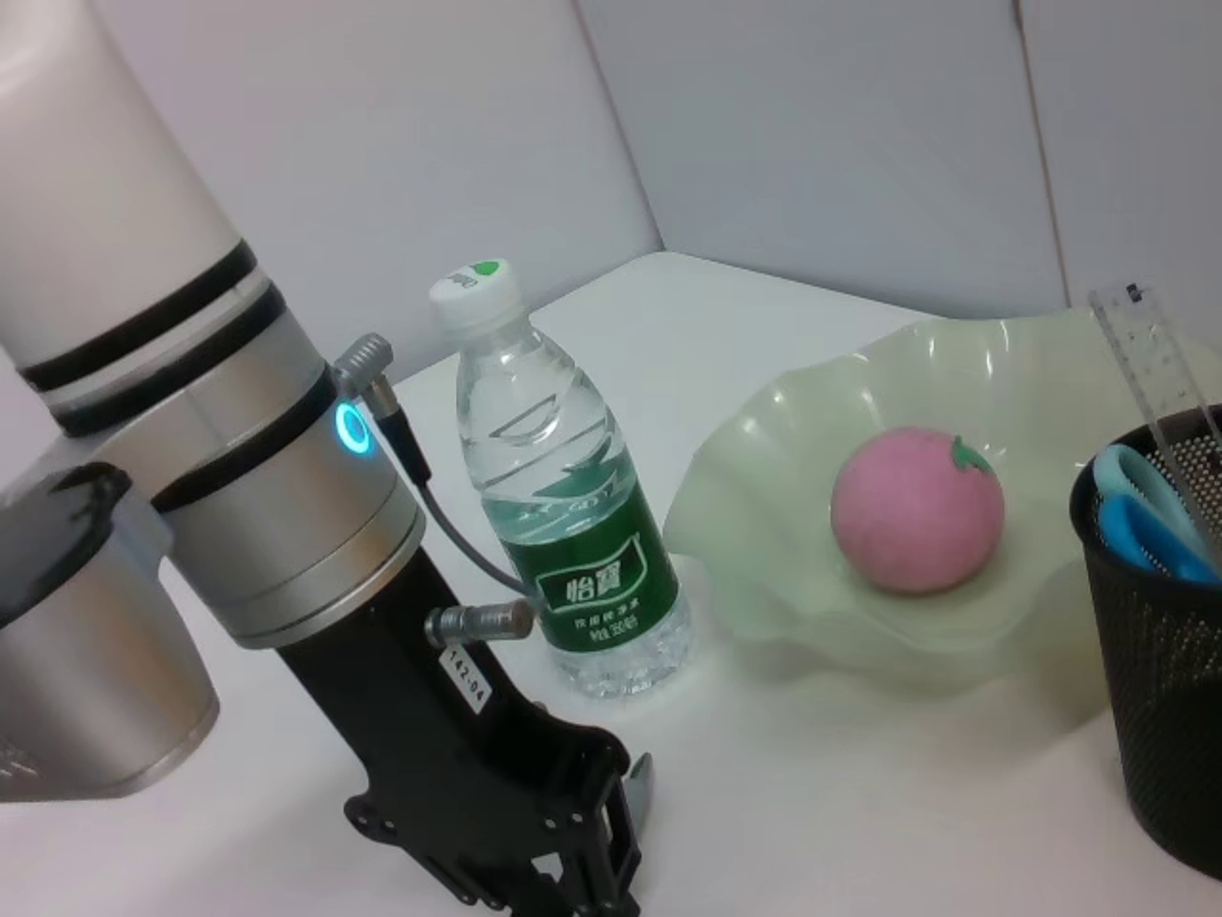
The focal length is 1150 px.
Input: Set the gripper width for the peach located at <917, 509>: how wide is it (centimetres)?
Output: 6.3 centimetres.
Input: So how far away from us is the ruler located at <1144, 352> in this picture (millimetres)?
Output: 310 millimetres.
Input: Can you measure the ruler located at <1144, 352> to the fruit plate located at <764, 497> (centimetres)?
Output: 20.4 centimetres.
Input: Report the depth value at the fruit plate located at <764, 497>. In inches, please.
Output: 19.4 inches.
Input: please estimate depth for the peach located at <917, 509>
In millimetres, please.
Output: 424 millimetres.
